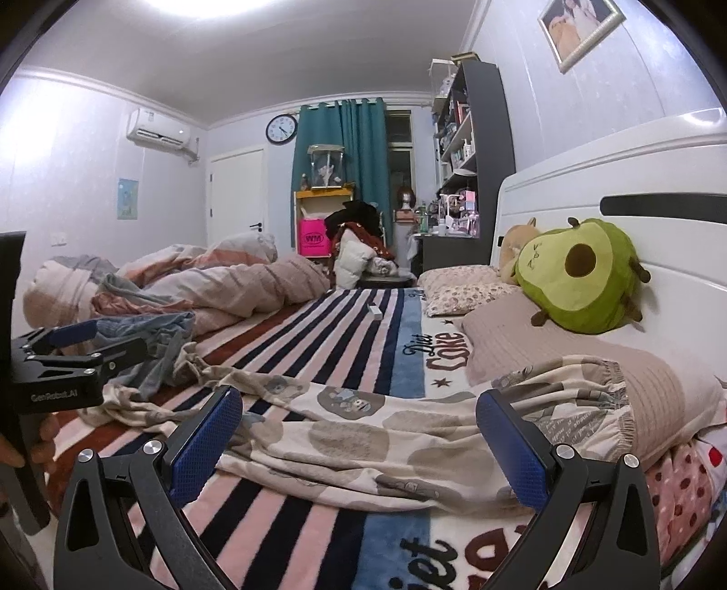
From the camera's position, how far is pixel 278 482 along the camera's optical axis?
10.71 inches

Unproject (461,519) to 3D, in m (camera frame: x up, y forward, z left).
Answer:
(-0.222, 0.218, -0.112)

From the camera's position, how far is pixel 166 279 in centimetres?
75.9

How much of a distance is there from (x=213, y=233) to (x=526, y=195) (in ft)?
11.65

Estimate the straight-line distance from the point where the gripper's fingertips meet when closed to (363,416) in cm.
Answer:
31.0

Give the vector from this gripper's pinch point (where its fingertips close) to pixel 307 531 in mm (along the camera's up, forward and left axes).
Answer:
(-192, 89, 51)

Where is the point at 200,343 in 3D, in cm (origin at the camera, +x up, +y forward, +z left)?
(-10.0, 73.0, 45.9)

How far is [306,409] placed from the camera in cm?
43.4

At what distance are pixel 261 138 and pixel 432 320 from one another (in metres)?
3.32

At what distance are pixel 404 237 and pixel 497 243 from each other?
1771mm

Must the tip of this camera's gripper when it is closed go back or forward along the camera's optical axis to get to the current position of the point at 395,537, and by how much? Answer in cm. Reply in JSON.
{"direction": "forward", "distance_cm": 8.1}

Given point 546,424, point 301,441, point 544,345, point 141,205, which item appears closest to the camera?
point 546,424

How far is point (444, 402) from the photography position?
40.9 cm

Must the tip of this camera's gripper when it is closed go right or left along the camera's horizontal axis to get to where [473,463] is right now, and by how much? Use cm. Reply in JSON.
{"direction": "right", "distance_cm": 13.7}

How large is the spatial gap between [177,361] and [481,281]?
113.9 cm

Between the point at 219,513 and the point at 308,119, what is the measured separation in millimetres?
3569

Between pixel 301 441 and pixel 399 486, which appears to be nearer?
pixel 399 486

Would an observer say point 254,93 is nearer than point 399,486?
No

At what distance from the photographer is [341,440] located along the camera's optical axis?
0.35 meters

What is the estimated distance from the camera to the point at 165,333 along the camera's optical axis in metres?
0.51

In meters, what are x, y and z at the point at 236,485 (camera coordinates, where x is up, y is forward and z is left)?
(-0.216, 0.271, 0.147)

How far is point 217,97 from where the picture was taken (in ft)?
7.44

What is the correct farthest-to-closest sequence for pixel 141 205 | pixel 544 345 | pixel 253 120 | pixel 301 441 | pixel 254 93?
pixel 253 120
pixel 254 93
pixel 141 205
pixel 544 345
pixel 301 441

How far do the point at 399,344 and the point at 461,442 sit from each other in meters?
0.45

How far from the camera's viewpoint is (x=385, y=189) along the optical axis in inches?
111.90

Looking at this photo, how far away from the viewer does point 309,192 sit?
109.58 inches

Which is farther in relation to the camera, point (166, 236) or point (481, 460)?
point (166, 236)
